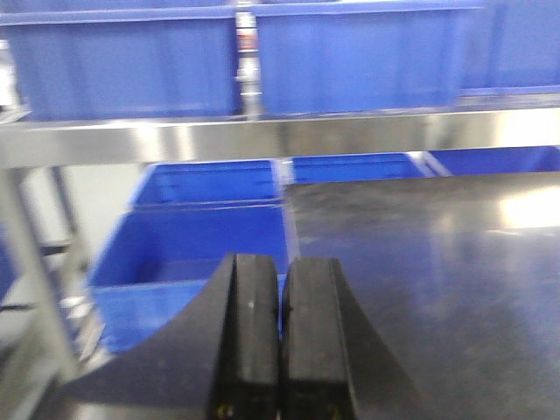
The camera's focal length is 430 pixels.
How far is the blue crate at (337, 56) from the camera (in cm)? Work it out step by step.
Physical size ~ 31.6 cm
Edges: (260, 59), (464, 52)
Size in pixels = sqrt((464 - 260)**2 + (59 - 52)**2) = 204 px
Depth = focal length * physical size / size in pixels = 430 * 31.6 / 204 = 66.6 cm
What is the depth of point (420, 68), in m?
0.682
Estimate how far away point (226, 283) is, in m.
0.101
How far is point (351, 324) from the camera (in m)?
0.089
